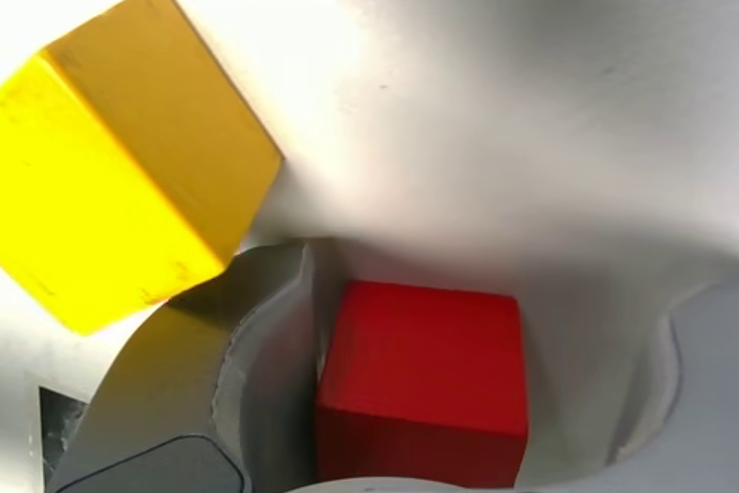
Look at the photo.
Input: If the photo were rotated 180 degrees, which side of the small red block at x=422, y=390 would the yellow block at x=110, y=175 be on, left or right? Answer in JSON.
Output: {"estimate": "right"}
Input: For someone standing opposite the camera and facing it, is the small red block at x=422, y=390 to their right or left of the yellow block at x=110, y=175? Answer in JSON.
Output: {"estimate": "left"}
